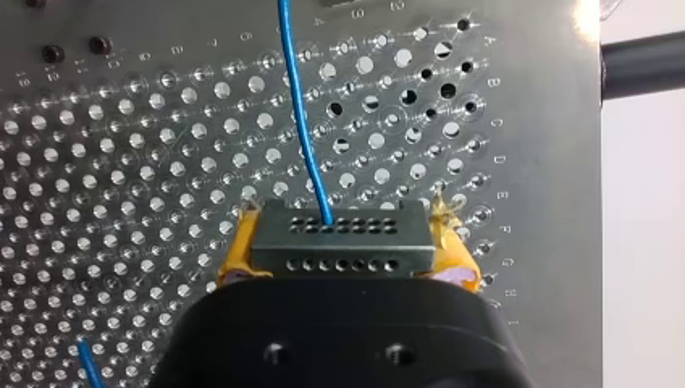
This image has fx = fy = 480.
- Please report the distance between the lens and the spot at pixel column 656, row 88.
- Somewhere near 0.262 metres.
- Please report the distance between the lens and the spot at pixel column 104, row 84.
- Somewhere near 0.280 metres.
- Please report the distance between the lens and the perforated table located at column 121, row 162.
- Somewhere near 0.295 metres.
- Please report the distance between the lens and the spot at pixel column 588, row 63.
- Somewhere near 0.237 metres.
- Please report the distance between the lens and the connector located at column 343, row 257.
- Somewhere near 0.116 metres.
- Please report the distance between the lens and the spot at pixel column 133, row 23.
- Somewhere near 0.266 metres.
